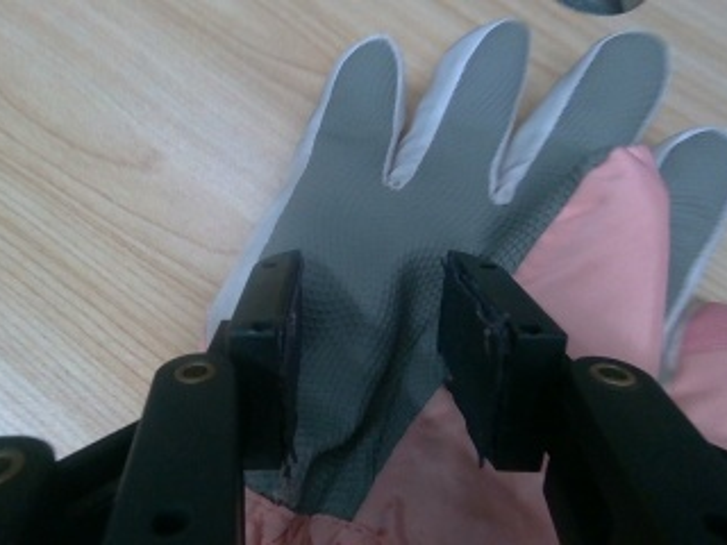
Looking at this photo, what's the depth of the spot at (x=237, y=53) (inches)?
6.3 inches.

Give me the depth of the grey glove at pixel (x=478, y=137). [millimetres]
Estimated at 121 millimetres.

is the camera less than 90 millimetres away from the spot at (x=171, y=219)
no

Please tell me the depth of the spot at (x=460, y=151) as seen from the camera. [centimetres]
I'd say 11.9 centimetres.

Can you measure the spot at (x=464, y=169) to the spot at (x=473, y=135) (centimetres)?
approx 1.1 centimetres

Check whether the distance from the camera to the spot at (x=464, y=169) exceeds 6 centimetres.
yes

